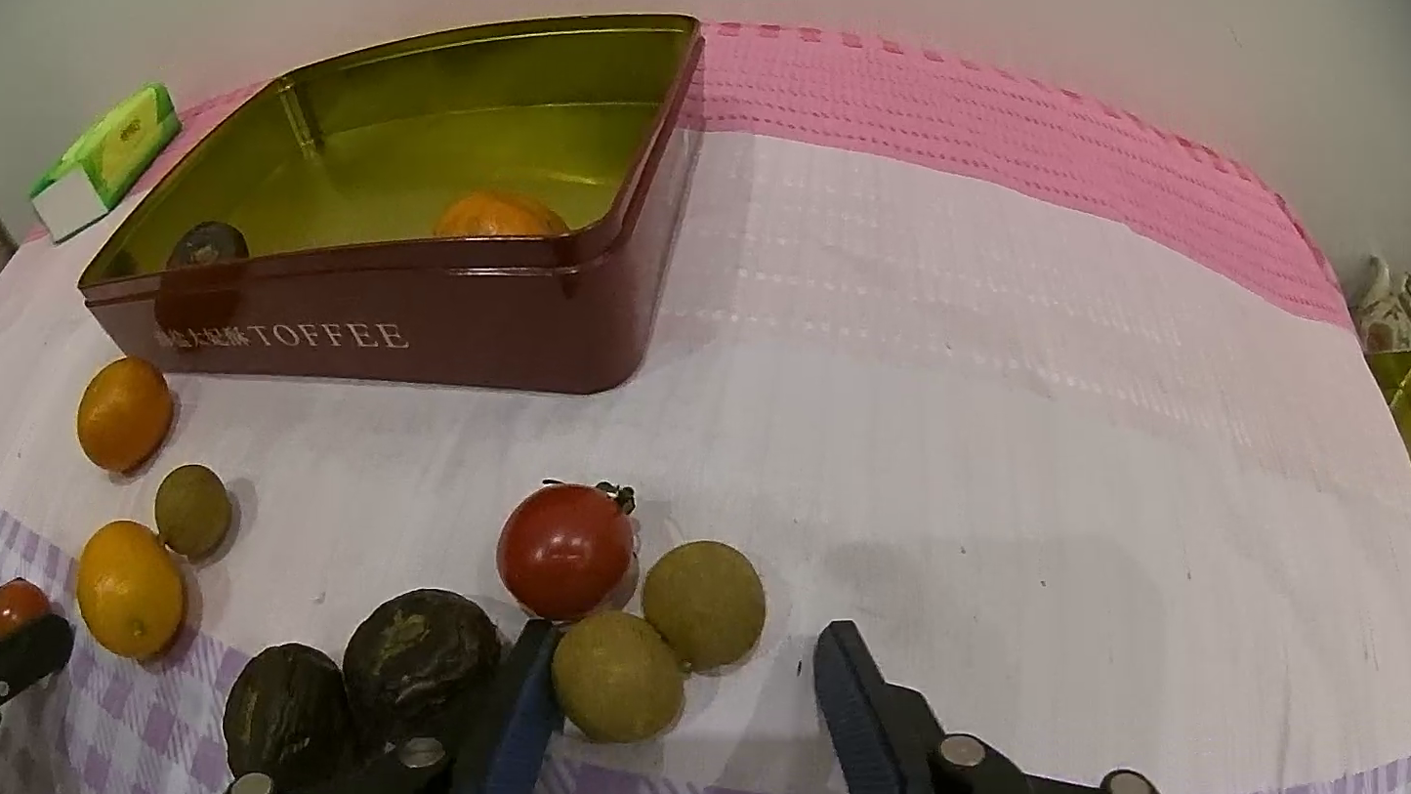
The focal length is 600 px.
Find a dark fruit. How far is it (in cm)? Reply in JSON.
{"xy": [288, 730], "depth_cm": 8.7}
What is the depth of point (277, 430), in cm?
15.0
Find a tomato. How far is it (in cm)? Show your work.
Pixel: (564, 549)
Endpoints: (497, 551), (633, 551)
Apparent size = 633 - 497 = 136 px
Real size: about 2.7 cm
Depth = focal length * real size / apparent size = 600 * 2.7 / 136 = 11.9 cm
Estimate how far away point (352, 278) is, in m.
0.123
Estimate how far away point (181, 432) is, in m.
0.151
